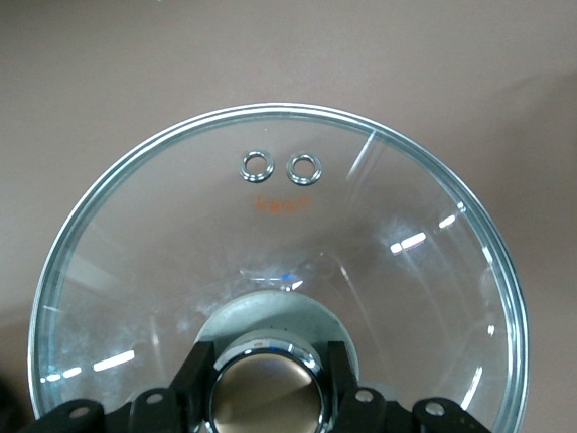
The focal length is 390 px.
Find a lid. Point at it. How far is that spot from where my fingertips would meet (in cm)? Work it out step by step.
Where the fingertips would meet: pixel (269, 362), depth ≈ 16.4 cm
Lid: pixel (343, 221), depth ≈ 19.4 cm
Forward = object depth − fingertip depth = 19.4 − 16.4 = 3.0 cm
Right of the fingertips ≈ 3.5 cm
Down from the fingertips ≈ -5.9 cm
Total distance = √(forward² + right² + down²) = √(3.0² + 3.5² + (-5.9)²) = 7.5 cm
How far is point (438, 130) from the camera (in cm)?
40.7
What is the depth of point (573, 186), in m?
0.412
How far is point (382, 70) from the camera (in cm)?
39.7
